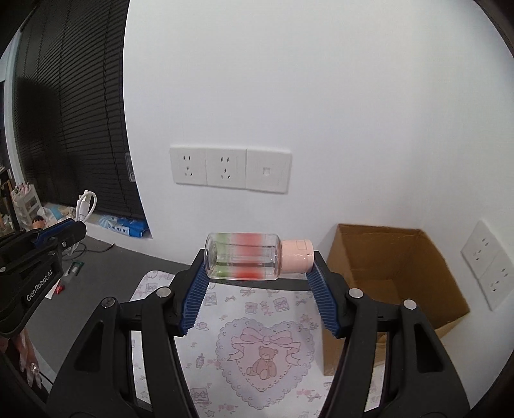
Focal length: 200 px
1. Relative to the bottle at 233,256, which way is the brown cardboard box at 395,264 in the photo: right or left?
right
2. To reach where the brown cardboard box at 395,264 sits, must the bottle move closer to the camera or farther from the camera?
farther
